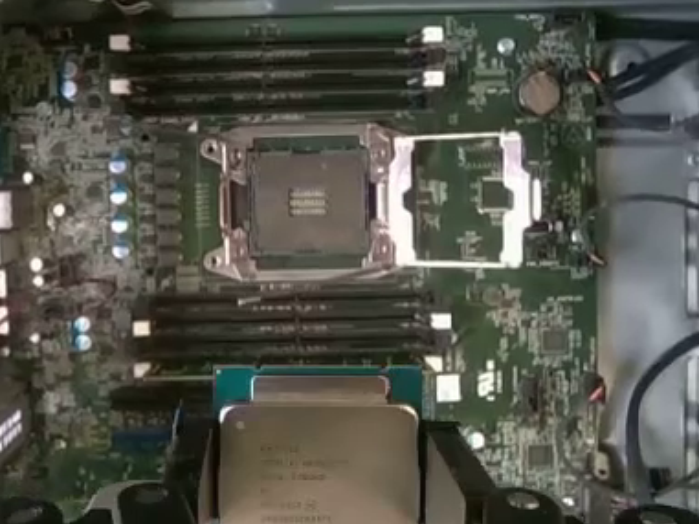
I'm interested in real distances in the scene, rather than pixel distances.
The Euclidean distance from point <276, 490> to point <628, 310> measures 28.6 cm.
From the camera's viewpoint, the farther of point <666, 11> and point <268, 394> is point <666, 11>.
The z-distance from the camera to point <276, 490> is 15.7 cm.
